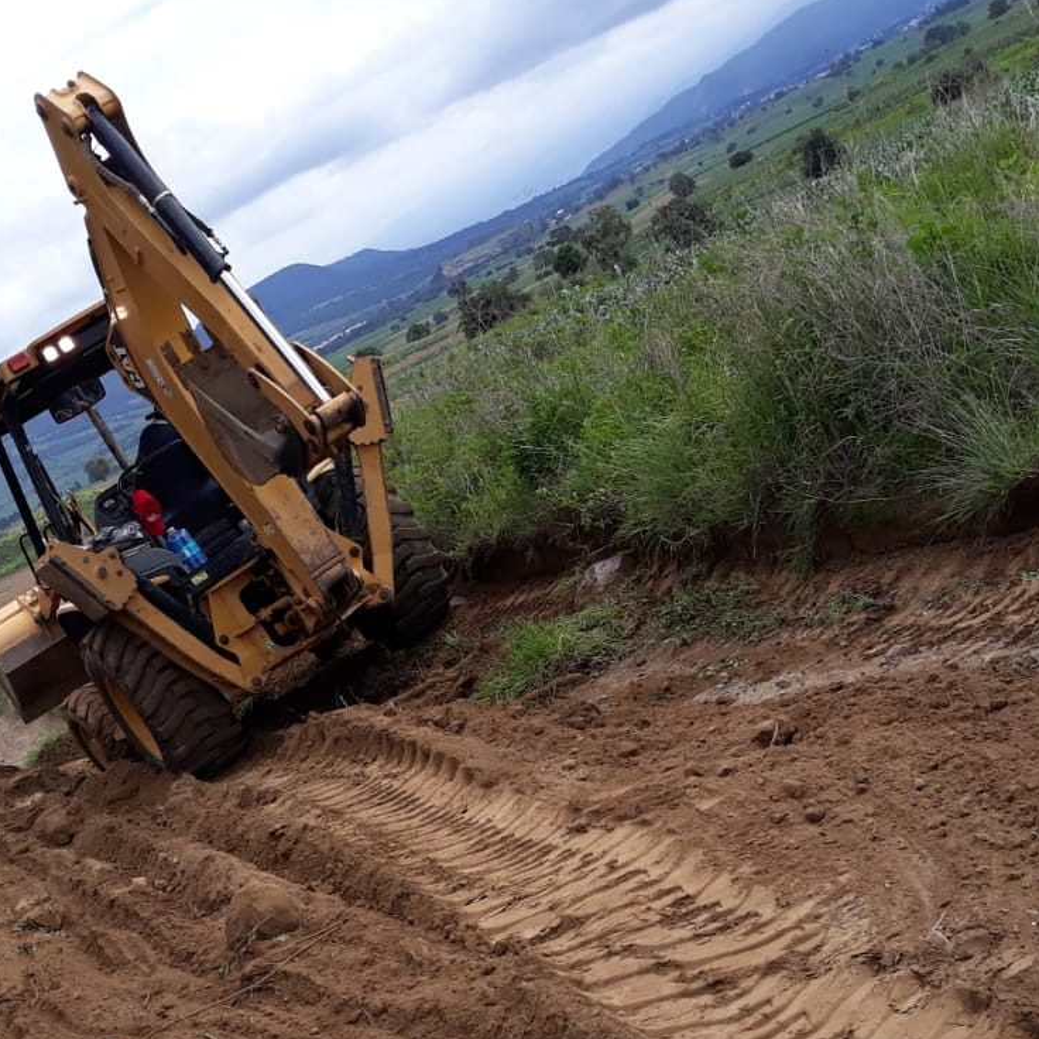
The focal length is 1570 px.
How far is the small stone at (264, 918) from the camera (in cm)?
615.6
